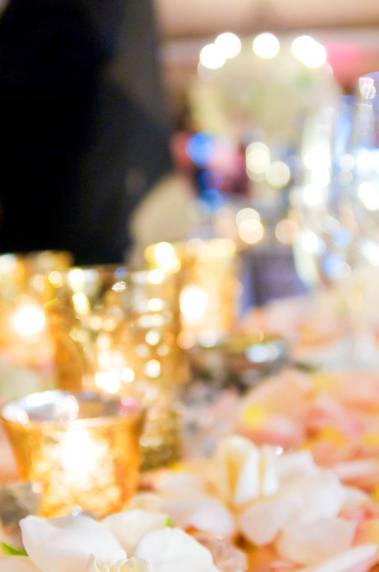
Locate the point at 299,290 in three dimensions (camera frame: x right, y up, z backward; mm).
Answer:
(245, -11, -1966)

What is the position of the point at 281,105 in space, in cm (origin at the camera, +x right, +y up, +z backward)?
(35, 68, -343)

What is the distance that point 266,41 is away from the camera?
584 cm

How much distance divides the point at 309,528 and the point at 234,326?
0.68 metres

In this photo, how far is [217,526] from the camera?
1.30ft

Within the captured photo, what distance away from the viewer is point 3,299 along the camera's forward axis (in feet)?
2.85

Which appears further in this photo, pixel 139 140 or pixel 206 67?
pixel 206 67

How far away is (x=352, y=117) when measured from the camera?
2.43 ft

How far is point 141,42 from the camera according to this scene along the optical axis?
194 centimetres

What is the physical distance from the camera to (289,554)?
0.39 m

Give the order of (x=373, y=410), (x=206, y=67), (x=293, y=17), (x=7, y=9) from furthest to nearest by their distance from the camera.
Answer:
(x=293, y=17)
(x=206, y=67)
(x=7, y=9)
(x=373, y=410)

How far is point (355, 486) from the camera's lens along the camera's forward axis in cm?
49

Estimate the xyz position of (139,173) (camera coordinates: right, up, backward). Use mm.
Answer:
(-118, 260, -2069)

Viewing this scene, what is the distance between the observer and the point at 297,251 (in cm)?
153

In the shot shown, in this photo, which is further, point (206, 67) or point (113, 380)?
point (206, 67)

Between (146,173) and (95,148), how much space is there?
165 millimetres

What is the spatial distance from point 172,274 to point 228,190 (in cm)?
446

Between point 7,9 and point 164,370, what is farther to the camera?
point 7,9

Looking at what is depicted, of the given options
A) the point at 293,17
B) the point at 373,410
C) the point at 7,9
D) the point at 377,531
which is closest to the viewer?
the point at 377,531

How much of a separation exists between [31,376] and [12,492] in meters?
0.36

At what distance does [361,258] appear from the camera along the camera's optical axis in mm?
1108

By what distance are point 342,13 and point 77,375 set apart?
32.8ft

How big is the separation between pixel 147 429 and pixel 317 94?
311cm
